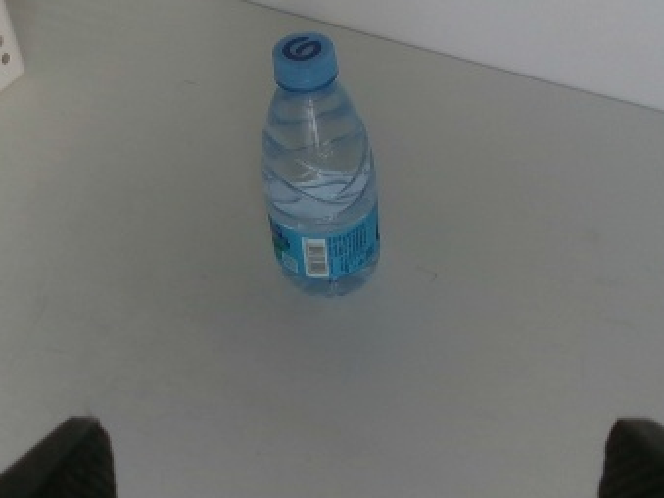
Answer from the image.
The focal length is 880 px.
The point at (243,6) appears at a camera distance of 77.5 cm.
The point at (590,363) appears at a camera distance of 50.6 cm.
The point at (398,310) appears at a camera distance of 54.0 cm.
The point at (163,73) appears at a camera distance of 71.5 cm.
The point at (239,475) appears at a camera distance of 47.1 cm.
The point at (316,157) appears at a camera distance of 45.9 cm.
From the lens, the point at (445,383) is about 50.3 cm away.
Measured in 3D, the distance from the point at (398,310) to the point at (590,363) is 11.4 cm.
